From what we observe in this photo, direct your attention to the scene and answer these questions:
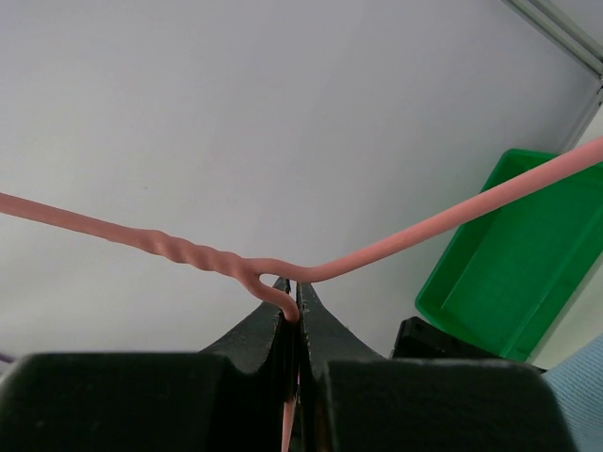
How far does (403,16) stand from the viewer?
61.0 centimetres

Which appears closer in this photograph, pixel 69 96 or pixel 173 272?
pixel 69 96

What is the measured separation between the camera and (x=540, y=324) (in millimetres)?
563

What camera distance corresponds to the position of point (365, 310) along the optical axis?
78.0 centimetres

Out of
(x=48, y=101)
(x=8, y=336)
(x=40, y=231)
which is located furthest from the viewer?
(x=8, y=336)

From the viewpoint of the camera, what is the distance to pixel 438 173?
0.71 metres

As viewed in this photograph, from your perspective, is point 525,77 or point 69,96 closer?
point 69,96

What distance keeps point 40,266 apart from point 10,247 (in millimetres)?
52

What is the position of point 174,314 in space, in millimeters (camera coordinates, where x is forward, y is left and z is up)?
(699, 241, -161)

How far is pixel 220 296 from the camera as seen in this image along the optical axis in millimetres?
705

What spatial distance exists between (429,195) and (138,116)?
21.25 inches

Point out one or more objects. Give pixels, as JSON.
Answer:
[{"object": "pink wire hanger", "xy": [396, 247]}]

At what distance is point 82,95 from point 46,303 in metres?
0.37

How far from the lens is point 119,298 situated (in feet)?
2.19

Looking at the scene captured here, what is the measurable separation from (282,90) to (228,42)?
0.11 metres

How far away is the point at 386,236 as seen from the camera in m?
0.73

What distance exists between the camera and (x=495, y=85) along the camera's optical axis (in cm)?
67.9

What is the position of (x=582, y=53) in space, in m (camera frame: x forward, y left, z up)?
(0.673, -0.518, 0.324)
